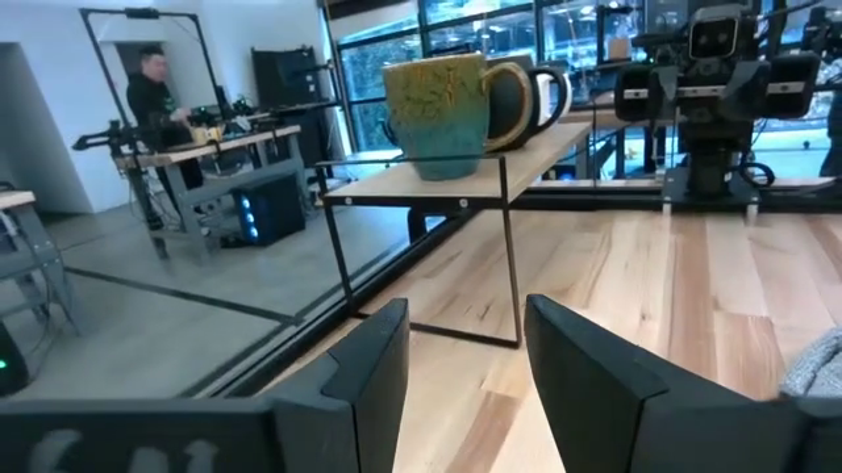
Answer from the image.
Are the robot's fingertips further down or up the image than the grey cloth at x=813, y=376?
up
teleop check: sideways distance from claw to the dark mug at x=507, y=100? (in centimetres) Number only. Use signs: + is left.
-6
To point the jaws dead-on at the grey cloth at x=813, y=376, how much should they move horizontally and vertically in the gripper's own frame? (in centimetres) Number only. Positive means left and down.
[-25, 13]
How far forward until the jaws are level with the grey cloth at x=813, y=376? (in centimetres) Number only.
14
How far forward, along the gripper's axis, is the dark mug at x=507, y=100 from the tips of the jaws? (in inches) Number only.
13
